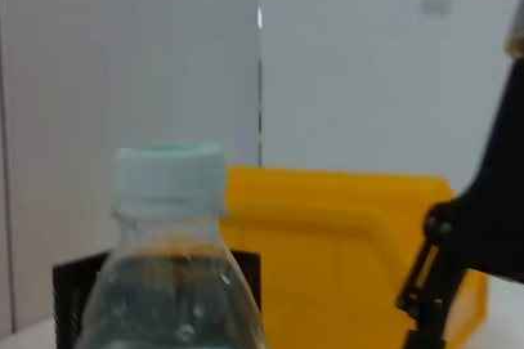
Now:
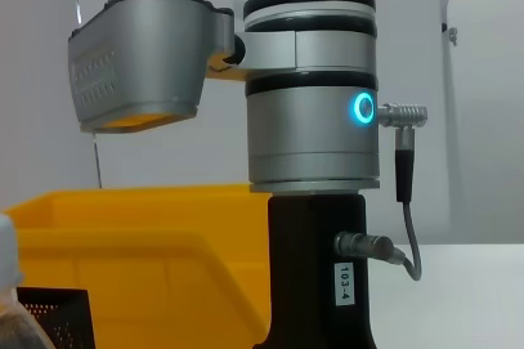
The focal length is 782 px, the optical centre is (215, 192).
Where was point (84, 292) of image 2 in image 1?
[256, 256]
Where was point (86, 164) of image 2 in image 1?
[250, 147]
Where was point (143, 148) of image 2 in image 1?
[308, 137]
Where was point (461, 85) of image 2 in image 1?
out of view
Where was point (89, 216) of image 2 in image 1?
[255, 193]
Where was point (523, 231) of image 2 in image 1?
out of view
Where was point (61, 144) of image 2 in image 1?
[228, 124]
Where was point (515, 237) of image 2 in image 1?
out of view
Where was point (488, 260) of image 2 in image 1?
out of view
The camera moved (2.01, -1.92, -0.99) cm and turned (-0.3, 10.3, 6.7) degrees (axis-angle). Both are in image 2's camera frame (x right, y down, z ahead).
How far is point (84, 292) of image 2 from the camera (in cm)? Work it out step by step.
In image 1: (256, 256)
Lens distortion: small
Without the rotation = (256, 256) rotated by (0.3, -10.3, -6.7) degrees = (122, 255)
Disparity in x = 122 - 84 = 38 px
Pixels from centre = 122 - 215 = -93 px
Depth = (focal length · move right - pixels from centre · move ahead) / disparity = (782 · 2.01 - (-93) · (-0.99)) / 38 = (1571.82 - 92.07) / 38 = 1479.75 / 38 = 38.9 cm
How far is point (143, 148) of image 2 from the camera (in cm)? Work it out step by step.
In image 1: (308, 137)
Lens distortion: small
Without the rotation = (308, 137) rotated by (0.3, -10.3, -6.7) degrees = (160, 131)
Disparity in x = 160 - 143 = 17 px
Pixels from centre = 160 - 215 = -55 px
Depth = (focal length · move right - pixels from centre · move ahead) / disparity = (782 · 2.01 - (-55) · (-0.99)) / 17 = (1571.82 - 54.45) / 17 = 1517.37 / 17 = 89.3 cm
